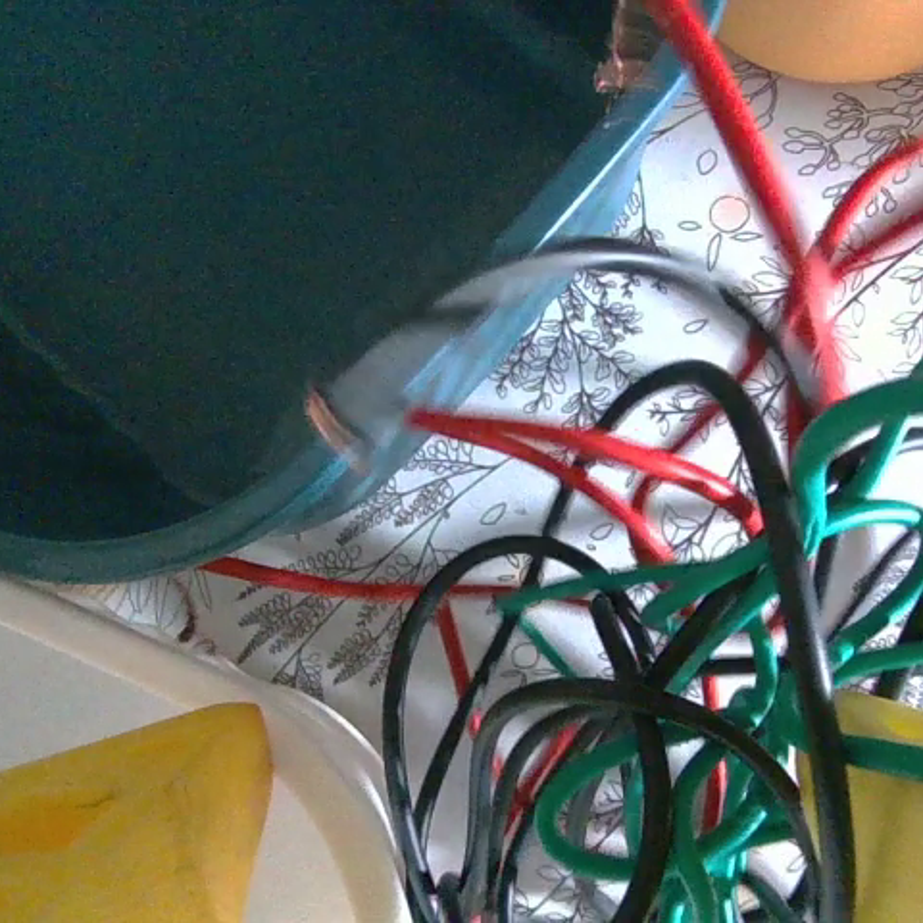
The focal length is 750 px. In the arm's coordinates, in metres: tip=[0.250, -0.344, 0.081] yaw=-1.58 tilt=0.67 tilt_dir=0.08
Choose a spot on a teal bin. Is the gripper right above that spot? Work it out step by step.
Teal bin: pixel (185, 216)
Spot straight below the gripper: (553, 692)
Gap right in the image ≈ -0.085 m
Gap up in the image ≈ 0.110 m
Image right, in the arm's axes = (cos(yaw), sin(yaw)) = (cos(-1.58), sin(-1.58)) = (-0.009, -1.000)
Image up, in the arm's axes = (-sin(yaw), cos(yaw)) = (1.000, -0.009)
Move = gap right × image right + gap up × image up = -0.085 × (-0.009, -1.000) + 0.110 × (1.000, -0.009) = (0.111, 0.084) m
Goal = tip + move = (0.250, -0.344) + (0.111, 0.084) = (0.361, -0.260) m
Distance to move = √(0.111² + 0.084²) = 0.139 m
Lined up (within 0.02 m)? 0.139 ≥ 0.02, so no
